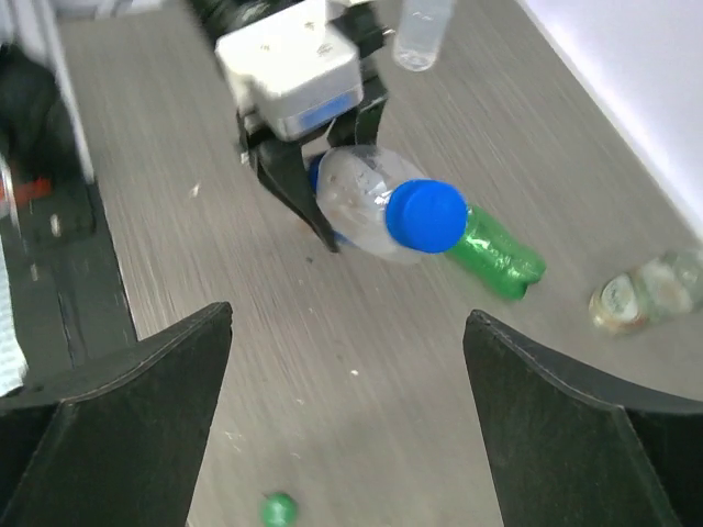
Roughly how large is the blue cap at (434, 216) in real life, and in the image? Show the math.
True span ≈ 3.6 cm
Endpoints: (386, 216), (467, 216)
Apparent span = 467 - 386 = 81 px
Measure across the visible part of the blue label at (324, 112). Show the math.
True span ≈ 2.4 cm
Endpoints: (302, 124), (352, 99)
Apparent span = sqrt((352 - 302)^2 + (124 - 99)^2) = 56 px
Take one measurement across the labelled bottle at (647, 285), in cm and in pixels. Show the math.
True span ≈ 5.8 cm
Endpoints: (641, 266), (659, 321)
Apparent span = sqrt((659 - 641)^2 + (321 - 266)^2) = 58 px
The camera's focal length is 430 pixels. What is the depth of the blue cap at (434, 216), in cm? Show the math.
Distance from the camera = focal length * true span / apparent span = 430 * 3.6 / 81 = 19.1 cm
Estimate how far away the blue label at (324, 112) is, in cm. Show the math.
Distance from the camera = focal length * true span / apparent span = 430 * 2.4 / 56 = 18.4 cm
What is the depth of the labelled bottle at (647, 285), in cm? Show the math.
Distance from the camera = focal length * true span / apparent span = 430 * 5.8 / 58 = 43.0 cm
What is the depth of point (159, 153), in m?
0.517
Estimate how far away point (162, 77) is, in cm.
56.4
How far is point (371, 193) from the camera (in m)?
0.217
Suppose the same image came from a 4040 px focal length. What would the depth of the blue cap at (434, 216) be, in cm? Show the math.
Distance from the camera = focal length * true span / apparent span = 4040 * 3.6 / 81 = 179.6 cm
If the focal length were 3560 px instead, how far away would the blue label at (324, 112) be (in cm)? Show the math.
Distance from the camera = focal length * true span / apparent span = 3560 * 2.4 / 56 = 152.6 cm
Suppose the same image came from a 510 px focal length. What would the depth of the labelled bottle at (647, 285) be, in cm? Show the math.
Distance from the camera = focal length * true span / apparent span = 510 * 5.8 / 58 = 51.0 cm
